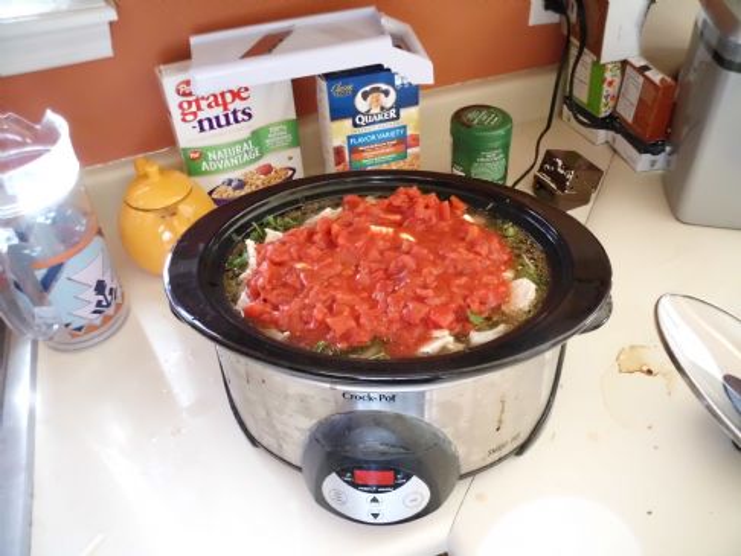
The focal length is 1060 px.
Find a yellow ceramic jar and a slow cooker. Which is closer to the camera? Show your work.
Yellow ceramic jar: pixel (159, 212), depth ≈ 131.2 cm
Slow cooker: pixel (400, 399), depth ≈ 102.7 cm
Compare the depths: 102.7 < 131.2
Answer: slow cooker
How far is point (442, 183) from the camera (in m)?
1.231
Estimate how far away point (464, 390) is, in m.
1.039
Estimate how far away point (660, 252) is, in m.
1.379
